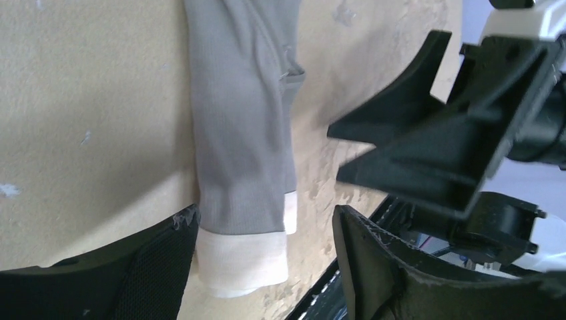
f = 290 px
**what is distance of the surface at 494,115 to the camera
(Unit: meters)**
Roughly 0.154 m.

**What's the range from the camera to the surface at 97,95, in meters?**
Estimated at 0.141 m.

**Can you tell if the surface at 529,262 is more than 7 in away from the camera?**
yep

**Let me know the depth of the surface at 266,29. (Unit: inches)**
I'd say 7.4 in.

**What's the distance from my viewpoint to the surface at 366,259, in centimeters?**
It's about 10.4 cm away.

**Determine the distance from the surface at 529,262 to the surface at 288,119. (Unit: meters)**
~0.338 m

